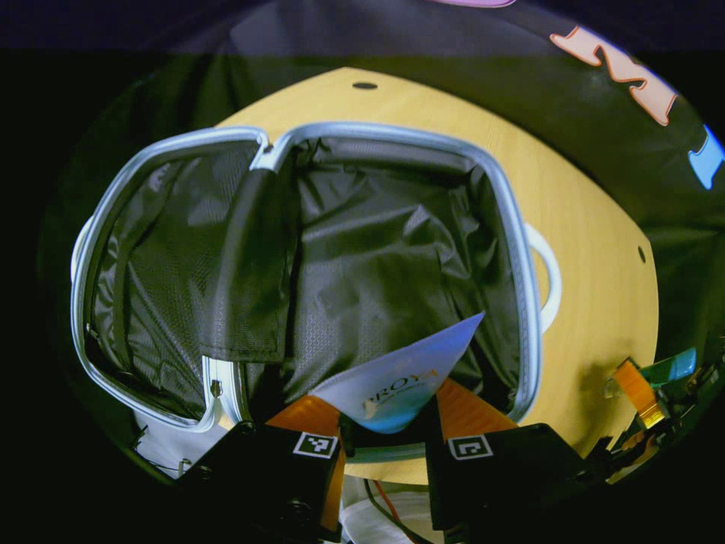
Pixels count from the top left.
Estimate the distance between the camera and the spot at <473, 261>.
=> 22.1 centimetres.
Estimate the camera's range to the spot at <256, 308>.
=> 15.3 centimetres.
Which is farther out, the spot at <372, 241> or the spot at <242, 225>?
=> The spot at <372, 241>.
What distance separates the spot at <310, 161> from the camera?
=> 23.4 centimetres.
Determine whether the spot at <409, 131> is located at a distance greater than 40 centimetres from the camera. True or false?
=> False.
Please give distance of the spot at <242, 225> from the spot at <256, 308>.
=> 6.5 centimetres.
